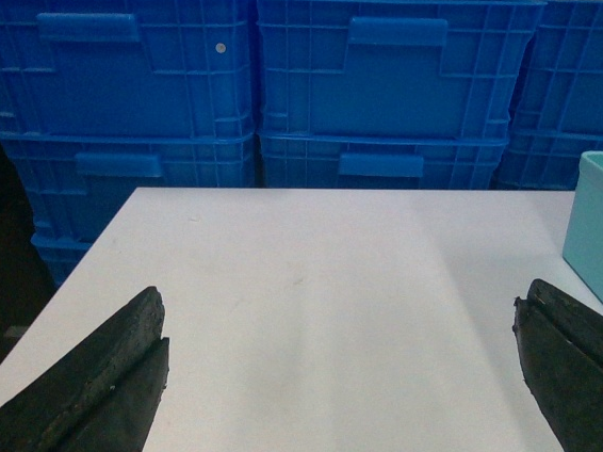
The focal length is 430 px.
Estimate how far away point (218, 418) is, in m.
0.27
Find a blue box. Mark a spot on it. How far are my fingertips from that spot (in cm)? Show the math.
Where the fingertips would meet: at (345, 303), depth ≈ 10.0 cm
Blue box: at (417, 60), depth ≈ 48.6 cm
Ahead = object depth - fingertip depth = 48.6 - 10.0 = 38.6 cm
Right of the fingertips ≈ 11.4 cm
Down from the fingertips ≈ -18.8 cm
Straight-line distance = √(ahead² + right² + down²) = √(38.6² + 11.4² + (-18.8)²) = 44.4 cm
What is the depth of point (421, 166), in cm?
53.8
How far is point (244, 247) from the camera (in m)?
0.43
